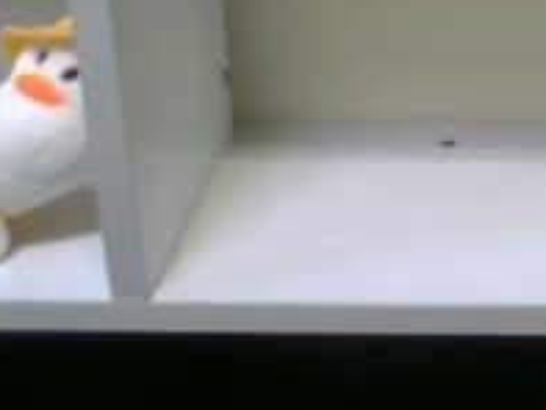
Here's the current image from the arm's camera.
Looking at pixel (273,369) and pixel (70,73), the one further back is pixel (273,369).
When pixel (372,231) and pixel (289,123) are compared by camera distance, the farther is pixel (289,123).
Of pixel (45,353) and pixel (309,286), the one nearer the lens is pixel (309,286).
